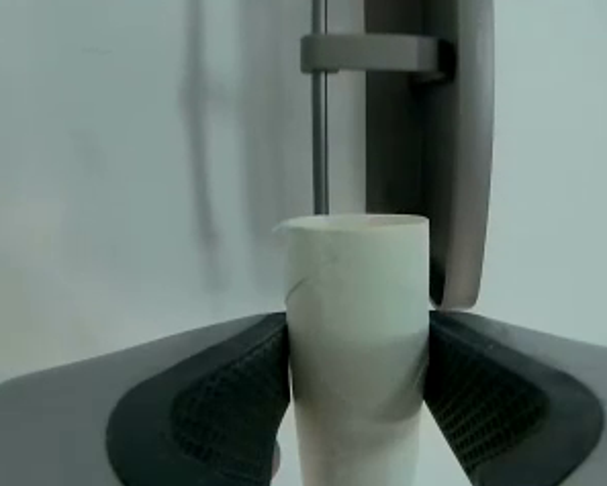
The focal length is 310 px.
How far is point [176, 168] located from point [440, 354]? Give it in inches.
Somewhere around 8.6 in.
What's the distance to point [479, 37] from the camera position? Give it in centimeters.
The depth is 10.3 cm.
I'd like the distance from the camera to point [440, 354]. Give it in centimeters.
Depth: 8.6 cm.
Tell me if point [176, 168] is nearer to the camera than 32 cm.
yes
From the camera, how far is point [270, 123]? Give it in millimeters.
The camera is 220 mm from point [270, 123].
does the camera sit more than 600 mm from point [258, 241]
no
